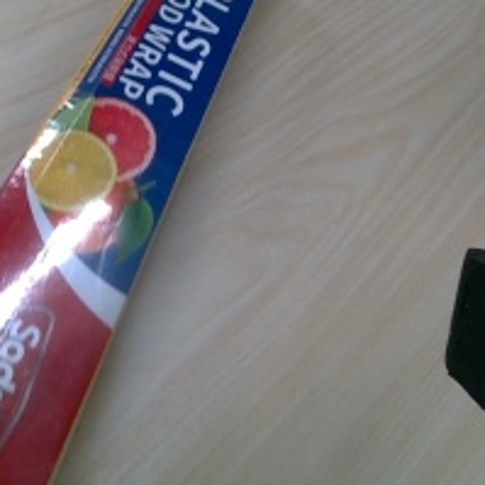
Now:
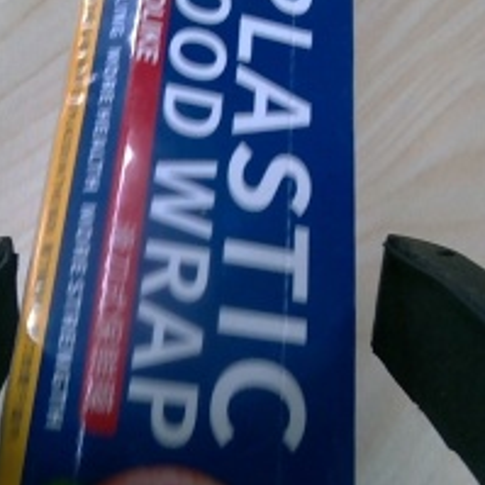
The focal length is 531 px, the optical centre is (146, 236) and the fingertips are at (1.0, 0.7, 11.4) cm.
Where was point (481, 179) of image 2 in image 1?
[342, 164]
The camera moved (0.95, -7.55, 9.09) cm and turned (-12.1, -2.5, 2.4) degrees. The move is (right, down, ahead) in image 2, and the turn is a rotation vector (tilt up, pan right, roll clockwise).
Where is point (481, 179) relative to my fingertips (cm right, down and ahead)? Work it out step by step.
Match in image 1: (342, 164)
Lens distortion: small
With the camera's turn undone = (342, 164) rotated by (12.1, 2.5, -2.4) degrees = (375, 33)
Shift in y = 33 − 179 = -146 px
Pixels from centre = 33 − 236 = -203 px
Depth = (focal length × move down − pixels from centre × move ahead) / shift = (531 × (-7.55) − (-203) × 9.09) / (-146) = (-4009.05 − (-1845.27)) / (-146) = -2163.78 / (-146) = 14.8 cm
Right of the camera = (x − centre x) × depth / focal length = (481 − 146) × 14.8 / 531 = 9.3 cm
Down from the camera = (y − centre y) × depth / focal length = (179 − 236) × 14.8 / 531 = -1.6 cm
Offset = (right, down, depth) − fingertips = (9.3, -1.6, 14.8) − (1.0, 0.7, 11.4) = (8.3, -2.3, 3.4) cm
Between the fingers? no
